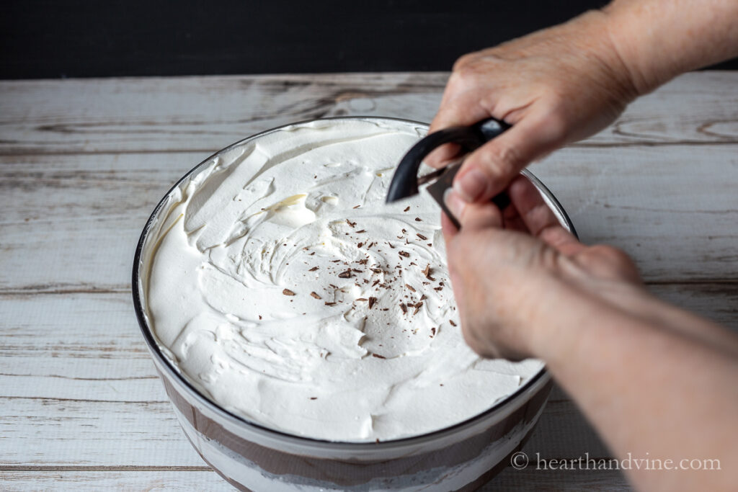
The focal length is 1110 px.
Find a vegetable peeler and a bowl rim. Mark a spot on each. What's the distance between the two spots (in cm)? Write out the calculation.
Vegetable peeler: pixel (448, 173), depth ≈ 55.9 cm
Bowl rim: pixel (293, 436), depth ≈ 53.3 cm
Gap in the image plane ≈ 15.0 cm
Depth gap = 55.9 − 53.3 = 2.6 cm
Total distance = √(gap in the image plane² + depth gap²) = √(15.0² + 2.6²) = 15.2 cm
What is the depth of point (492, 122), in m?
0.590
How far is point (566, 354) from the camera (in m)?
0.449
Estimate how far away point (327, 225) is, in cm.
66.9
